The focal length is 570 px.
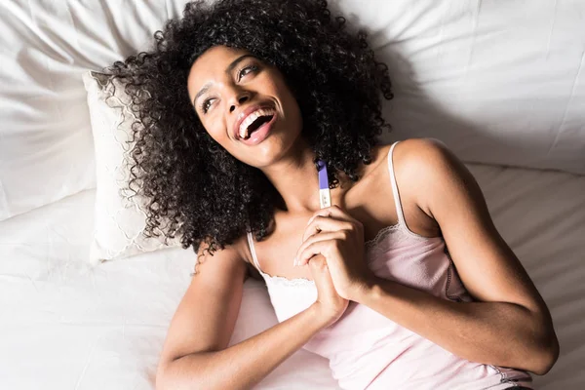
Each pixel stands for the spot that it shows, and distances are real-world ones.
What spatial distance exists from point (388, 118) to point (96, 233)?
2.55ft

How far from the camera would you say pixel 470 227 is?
1.03 metres

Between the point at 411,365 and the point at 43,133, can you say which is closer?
the point at 411,365

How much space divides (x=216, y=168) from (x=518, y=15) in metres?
0.77

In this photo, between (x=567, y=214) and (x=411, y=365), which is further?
(x=567, y=214)

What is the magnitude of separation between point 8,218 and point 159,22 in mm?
631

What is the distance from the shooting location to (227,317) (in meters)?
1.23

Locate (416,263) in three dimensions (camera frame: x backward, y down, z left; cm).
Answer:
(-110, 13, -24)

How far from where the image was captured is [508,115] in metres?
1.42

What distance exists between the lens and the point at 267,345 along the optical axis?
3.62 feet

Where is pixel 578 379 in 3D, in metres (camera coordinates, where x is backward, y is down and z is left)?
(-1.16, 0.38, -0.58)

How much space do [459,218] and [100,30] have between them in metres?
0.89

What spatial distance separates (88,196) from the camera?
1.48 meters

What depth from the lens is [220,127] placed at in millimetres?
1119

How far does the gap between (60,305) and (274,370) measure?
20.4 inches

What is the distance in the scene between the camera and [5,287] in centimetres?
135

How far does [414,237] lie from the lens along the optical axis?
1108 mm

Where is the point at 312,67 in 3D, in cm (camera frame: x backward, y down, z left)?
(-124, -27, -4)

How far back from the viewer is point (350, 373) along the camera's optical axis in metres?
1.15

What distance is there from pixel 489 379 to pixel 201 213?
0.69 m

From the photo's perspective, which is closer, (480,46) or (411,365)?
(411,365)
